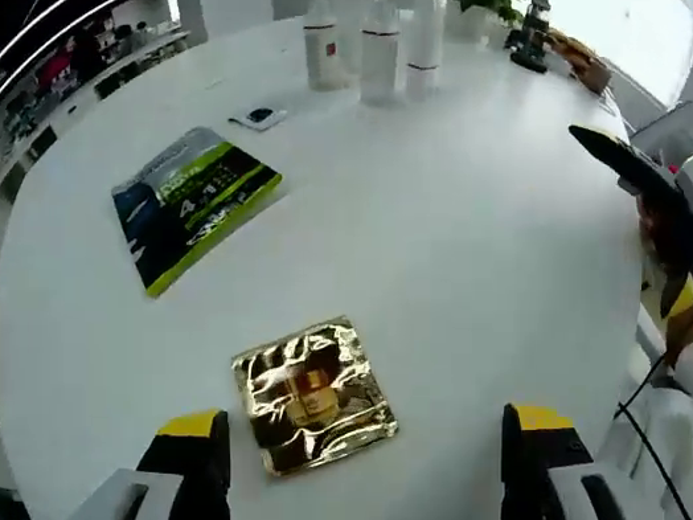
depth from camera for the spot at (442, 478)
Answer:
~9.5 centimeters
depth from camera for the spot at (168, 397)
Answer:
~11.5 centimeters
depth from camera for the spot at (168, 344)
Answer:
~13.2 centimeters
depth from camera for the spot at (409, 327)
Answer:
~13.7 centimeters
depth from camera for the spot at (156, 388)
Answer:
~11.8 centimeters
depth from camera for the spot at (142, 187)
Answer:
~20.3 centimeters
